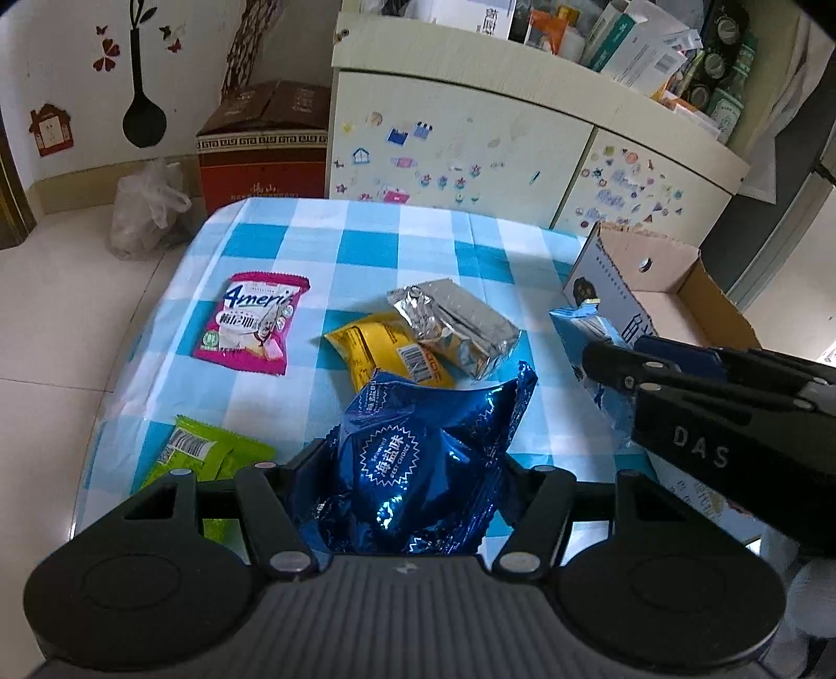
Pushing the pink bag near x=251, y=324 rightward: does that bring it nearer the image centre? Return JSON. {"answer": "yes"}
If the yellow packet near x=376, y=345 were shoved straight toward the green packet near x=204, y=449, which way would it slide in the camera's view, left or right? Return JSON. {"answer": "left"}
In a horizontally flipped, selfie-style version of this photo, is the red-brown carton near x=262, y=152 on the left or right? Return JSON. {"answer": "right"}
